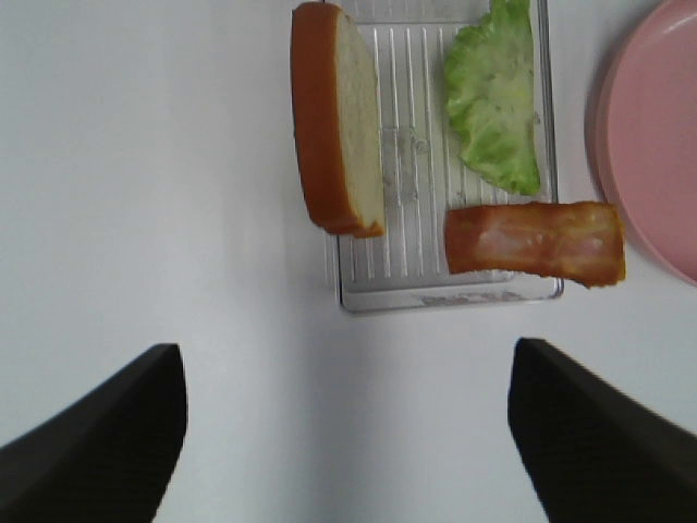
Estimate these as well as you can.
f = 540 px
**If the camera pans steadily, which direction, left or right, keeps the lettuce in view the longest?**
right

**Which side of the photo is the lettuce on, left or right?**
right

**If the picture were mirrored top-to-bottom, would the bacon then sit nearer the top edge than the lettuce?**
yes

